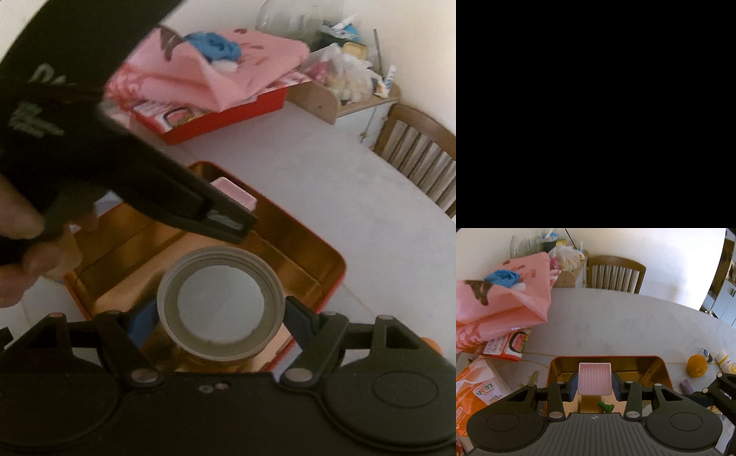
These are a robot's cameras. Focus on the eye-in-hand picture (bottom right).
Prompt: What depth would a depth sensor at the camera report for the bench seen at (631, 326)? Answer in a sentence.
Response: I'd say 0.340 metres.

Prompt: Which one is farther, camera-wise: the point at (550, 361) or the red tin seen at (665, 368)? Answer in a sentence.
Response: My answer is the point at (550, 361).

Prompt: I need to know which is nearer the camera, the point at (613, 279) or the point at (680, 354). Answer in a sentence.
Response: The point at (680, 354) is closer.

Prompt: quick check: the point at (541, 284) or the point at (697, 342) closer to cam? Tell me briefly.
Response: The point at (541, 284).

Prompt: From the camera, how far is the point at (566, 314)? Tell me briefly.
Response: Close to 0.357 metres.

